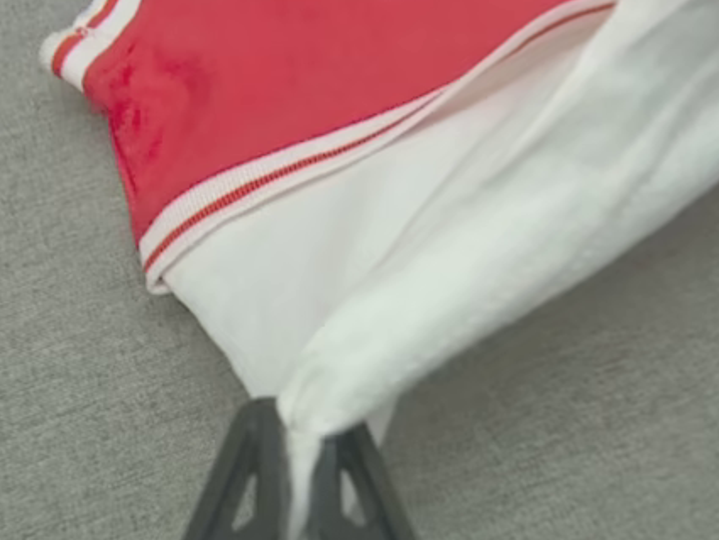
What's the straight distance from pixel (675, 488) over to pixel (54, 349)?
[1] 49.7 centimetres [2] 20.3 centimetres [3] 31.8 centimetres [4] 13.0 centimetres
4

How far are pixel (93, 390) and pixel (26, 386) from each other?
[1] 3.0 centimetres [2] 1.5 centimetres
2

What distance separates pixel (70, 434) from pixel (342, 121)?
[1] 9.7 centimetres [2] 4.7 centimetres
1

